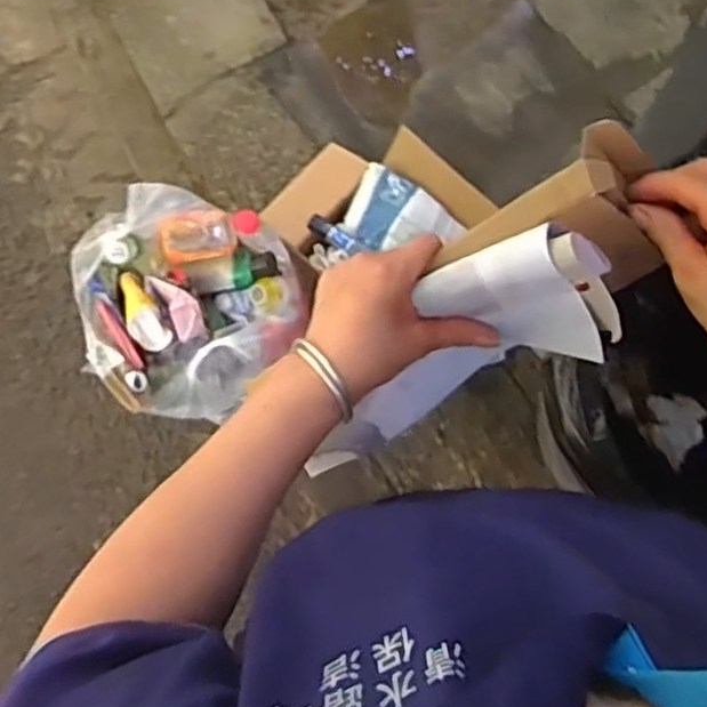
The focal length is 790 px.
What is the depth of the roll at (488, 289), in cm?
52.6
